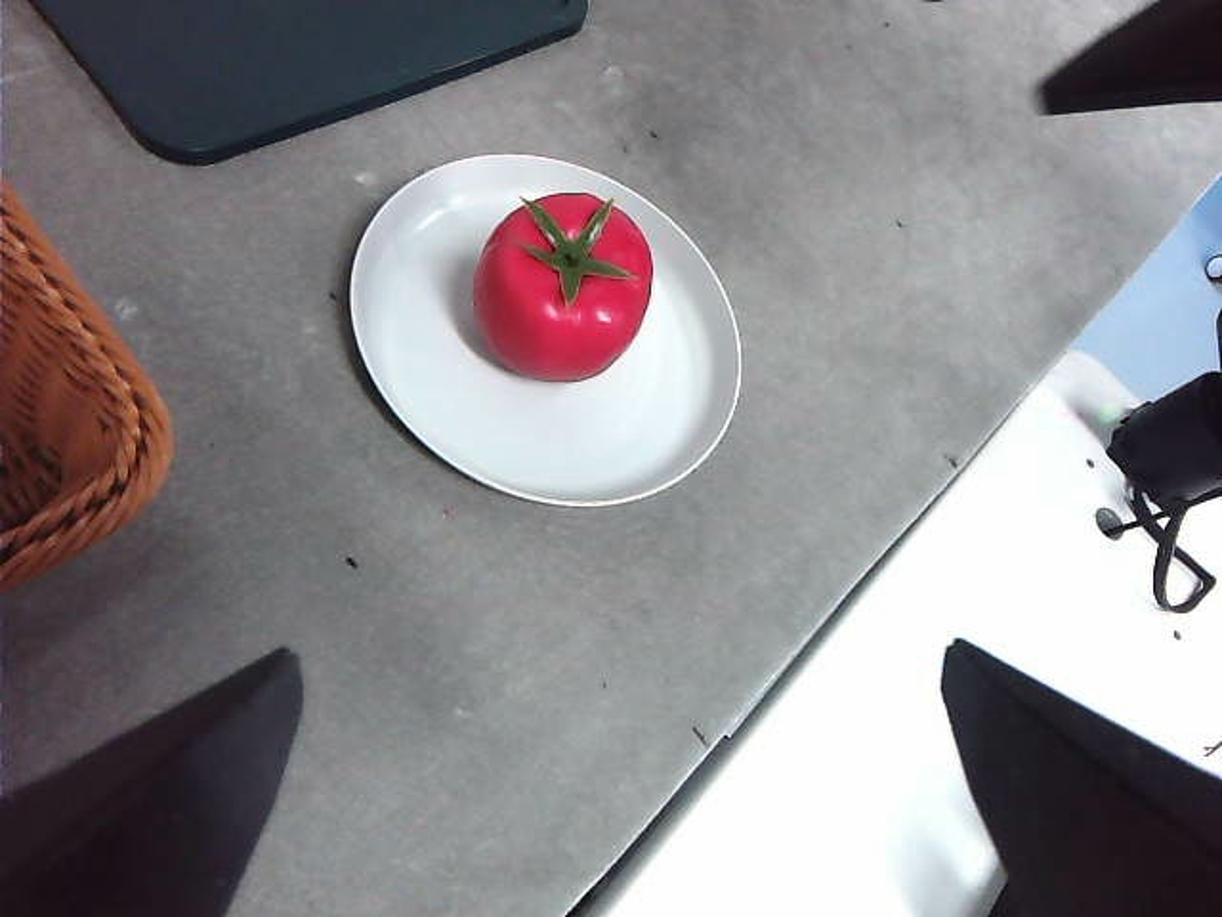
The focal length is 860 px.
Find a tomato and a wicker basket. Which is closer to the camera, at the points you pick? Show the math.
Tomato: pixel (566, 266), depth ≈ 36.0 cm
Wicker basket: pixel (86, 444), depth ≈ 28.4 cm
Compare the depths: 28.4 < 36.0
Answer: wicker basket
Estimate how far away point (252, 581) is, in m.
0.326
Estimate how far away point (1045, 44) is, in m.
0.708
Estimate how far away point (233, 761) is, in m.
0.103
